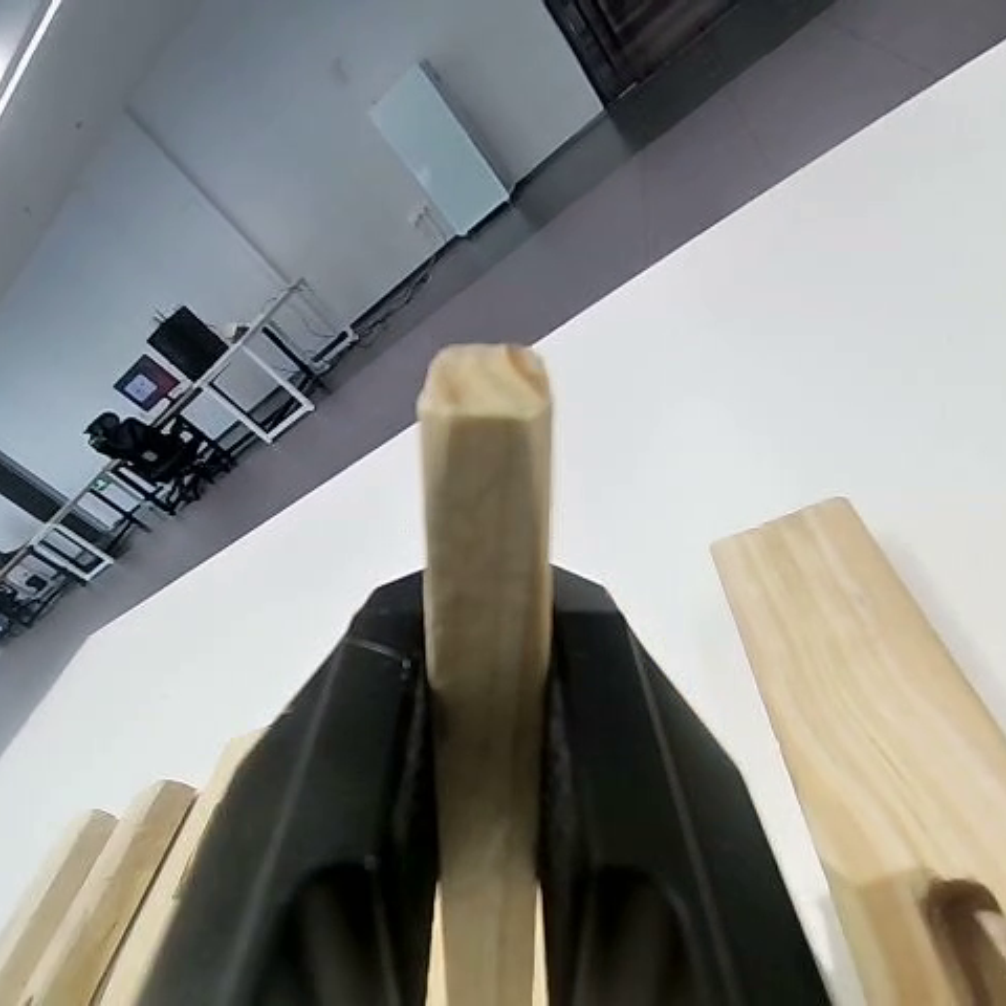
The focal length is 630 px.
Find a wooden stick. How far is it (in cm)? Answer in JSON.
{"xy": [487, 392], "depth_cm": 6.0}
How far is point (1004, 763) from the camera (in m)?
0.105
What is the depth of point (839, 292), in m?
0.259
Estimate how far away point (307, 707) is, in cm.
6.2
